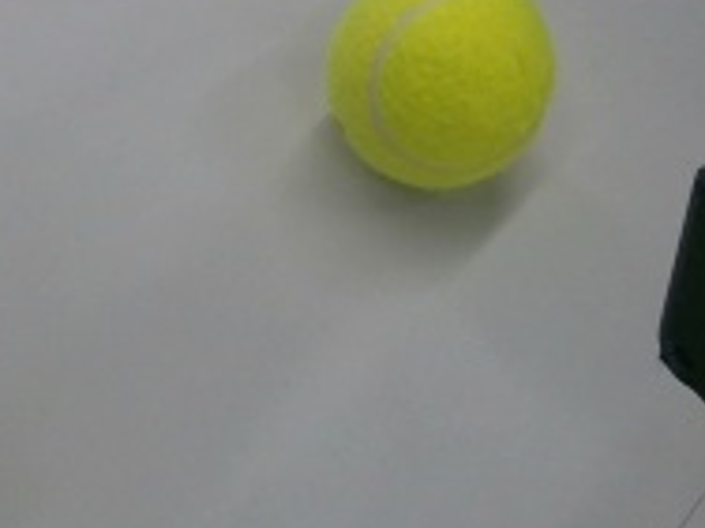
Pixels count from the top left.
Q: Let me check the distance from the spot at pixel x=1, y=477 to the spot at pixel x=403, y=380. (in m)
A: 0.110m.
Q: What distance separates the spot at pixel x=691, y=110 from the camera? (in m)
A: 0.301m.
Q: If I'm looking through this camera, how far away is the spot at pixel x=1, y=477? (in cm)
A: 19.8cm.
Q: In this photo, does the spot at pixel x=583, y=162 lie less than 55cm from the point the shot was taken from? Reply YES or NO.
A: YES.
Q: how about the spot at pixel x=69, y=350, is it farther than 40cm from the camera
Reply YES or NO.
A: NO.
